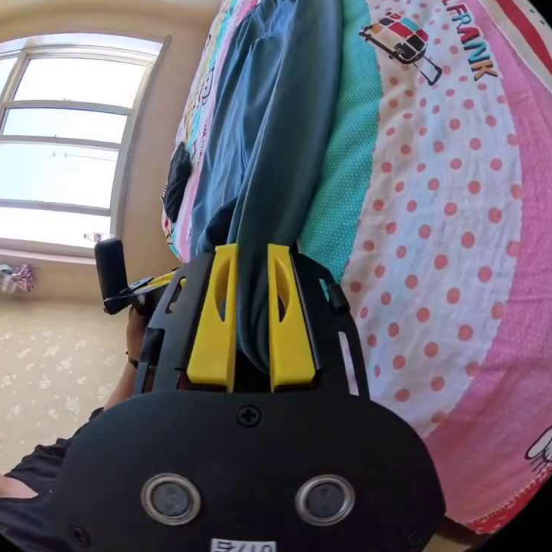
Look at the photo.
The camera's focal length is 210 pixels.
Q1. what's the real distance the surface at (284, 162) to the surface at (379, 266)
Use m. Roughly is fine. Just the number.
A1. 0.12

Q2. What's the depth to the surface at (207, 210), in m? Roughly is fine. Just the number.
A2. 0.36

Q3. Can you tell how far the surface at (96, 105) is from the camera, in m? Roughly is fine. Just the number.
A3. 0.83

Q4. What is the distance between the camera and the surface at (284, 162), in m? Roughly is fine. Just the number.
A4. 0.17

